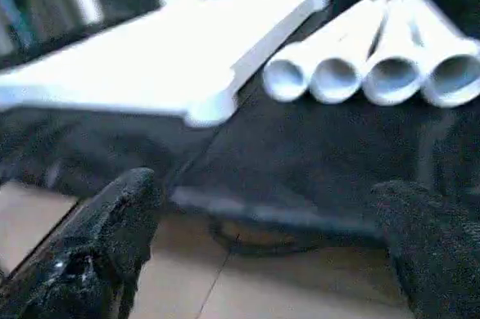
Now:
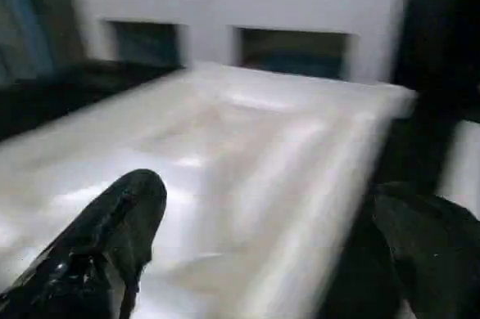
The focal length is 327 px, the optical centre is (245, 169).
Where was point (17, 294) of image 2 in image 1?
on the gripper
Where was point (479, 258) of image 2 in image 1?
on the gripper
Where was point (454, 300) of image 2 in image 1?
on the gripper
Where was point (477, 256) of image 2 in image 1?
on the gripper
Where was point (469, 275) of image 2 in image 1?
on the gripper
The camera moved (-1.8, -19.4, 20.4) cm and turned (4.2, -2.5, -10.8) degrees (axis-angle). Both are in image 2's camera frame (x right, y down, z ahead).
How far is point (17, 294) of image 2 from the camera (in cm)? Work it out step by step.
Same point in image 1: it moves with the camera, so can't triangulate
Depth ≈ 5.5 cm
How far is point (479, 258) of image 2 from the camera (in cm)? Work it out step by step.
Same point in image 1: it moves with the camera, so can't triangulate
Depth ≈ 6.7 cm
